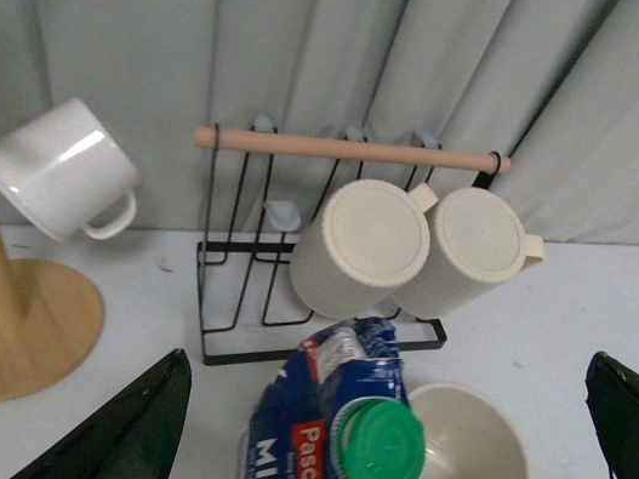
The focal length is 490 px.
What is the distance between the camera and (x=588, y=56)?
0.395m

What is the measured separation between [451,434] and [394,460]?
22.1cm

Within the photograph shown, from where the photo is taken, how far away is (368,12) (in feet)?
1.131

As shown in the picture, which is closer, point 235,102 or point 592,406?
point 592,406

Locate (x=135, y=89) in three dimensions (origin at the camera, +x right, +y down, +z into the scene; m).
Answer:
(-0.127, -0.104, 0.341)

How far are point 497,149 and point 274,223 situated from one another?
0.266 meters

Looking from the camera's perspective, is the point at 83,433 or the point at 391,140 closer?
the point at 83,433

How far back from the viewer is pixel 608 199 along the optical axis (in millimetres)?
547

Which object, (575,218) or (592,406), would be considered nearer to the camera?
(592,406)

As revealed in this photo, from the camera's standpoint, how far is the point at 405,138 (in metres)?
0.426

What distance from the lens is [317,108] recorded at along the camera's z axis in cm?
38.7

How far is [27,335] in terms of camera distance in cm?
35.8

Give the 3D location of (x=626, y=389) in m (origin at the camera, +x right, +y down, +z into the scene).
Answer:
(0.055, 0.027, 0.084)

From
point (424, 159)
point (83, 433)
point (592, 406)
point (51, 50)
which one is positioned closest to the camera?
point (83, 433)

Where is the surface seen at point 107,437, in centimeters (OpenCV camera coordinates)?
(-3.2, 3.0, 7.3)

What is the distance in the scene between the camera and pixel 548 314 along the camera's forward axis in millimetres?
532

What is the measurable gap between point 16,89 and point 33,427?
22.6 centimetres

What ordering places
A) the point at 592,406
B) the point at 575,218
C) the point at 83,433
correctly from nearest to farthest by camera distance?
the point at 83,433 < the point at 592,406 < the point at 575,218

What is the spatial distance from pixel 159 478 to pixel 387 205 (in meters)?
0.253

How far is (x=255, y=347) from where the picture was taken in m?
0.409

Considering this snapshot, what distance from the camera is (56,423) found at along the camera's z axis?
0.331 metres

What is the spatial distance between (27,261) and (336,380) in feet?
1.093

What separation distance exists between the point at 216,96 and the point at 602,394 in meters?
0.339
